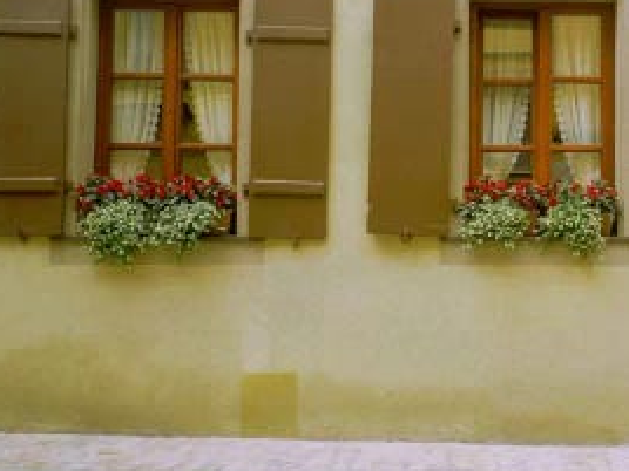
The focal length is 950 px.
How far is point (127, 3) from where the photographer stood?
6157 millimetres

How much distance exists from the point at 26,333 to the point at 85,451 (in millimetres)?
887

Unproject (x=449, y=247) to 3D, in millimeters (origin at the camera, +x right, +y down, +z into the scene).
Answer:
(781, 69, 5495)

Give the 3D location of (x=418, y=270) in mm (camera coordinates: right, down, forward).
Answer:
(607, 205, 5524)

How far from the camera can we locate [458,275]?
5473mm

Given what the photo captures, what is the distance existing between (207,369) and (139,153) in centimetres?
138

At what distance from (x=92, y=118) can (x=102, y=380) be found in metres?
1.55

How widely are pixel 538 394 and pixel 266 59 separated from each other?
2.51m

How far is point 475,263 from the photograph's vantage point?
5451 millimetres

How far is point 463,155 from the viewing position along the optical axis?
5586 millimetres

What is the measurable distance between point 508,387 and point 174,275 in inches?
80.0

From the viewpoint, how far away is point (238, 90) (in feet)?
19.4

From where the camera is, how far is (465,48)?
18.4 ft

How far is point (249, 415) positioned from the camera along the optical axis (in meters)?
5.72

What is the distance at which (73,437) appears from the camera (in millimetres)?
5815

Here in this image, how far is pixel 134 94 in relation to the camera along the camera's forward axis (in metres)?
6.13

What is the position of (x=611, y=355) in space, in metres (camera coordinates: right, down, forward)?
(1.70, 0.70, 5.29)

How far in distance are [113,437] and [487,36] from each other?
322 cm
